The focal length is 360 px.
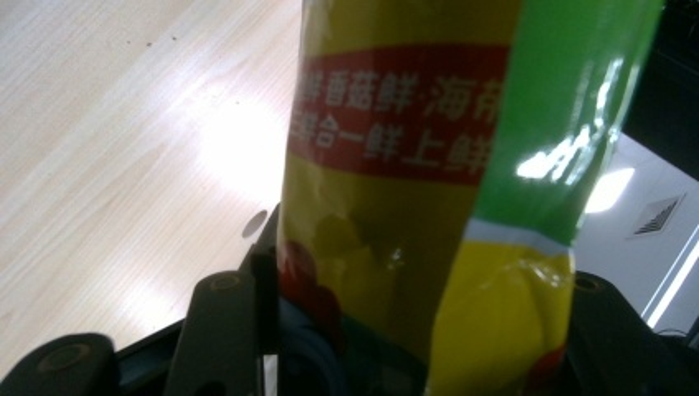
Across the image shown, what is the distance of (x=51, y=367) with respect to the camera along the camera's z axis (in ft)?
0.18

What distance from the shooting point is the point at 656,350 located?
58 mm

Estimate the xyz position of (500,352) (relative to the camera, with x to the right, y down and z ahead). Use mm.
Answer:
(25, 25, 58)

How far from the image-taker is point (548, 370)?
0.06 meters

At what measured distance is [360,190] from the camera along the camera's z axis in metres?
0.06

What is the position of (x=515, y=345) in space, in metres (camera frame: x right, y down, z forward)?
(0.027, 0.024, 0.058)

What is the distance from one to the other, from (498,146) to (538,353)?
36mm

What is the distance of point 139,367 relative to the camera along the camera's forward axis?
0.07 meters

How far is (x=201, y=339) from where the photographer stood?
0.196 feet

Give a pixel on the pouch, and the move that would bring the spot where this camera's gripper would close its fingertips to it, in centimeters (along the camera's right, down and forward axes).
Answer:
[429,205], offset (0.3, -0.5, -5.9)

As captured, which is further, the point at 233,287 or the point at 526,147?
the point at 233,287

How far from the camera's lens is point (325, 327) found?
64 millimetres

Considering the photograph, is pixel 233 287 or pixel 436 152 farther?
pixel 233 287

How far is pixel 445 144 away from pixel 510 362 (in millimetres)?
38

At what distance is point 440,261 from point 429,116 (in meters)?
0.02

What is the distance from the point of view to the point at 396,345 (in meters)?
0.06

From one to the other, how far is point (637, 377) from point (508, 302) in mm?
21
